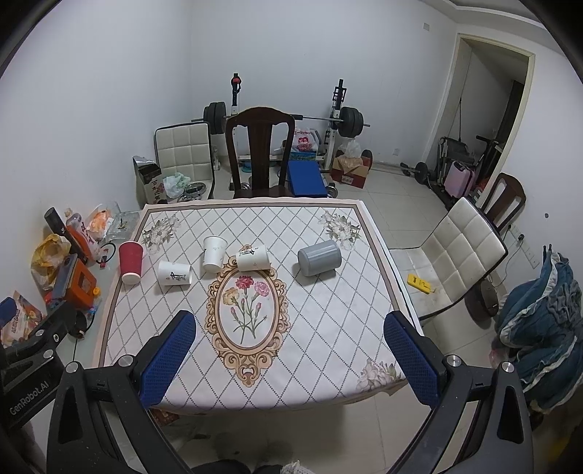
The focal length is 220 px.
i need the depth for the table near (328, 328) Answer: 55.7 centimeters
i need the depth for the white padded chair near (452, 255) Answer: 97.9 centimeters
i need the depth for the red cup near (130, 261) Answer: 55.8 centimeters
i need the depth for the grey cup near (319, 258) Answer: 61.5 centimeters
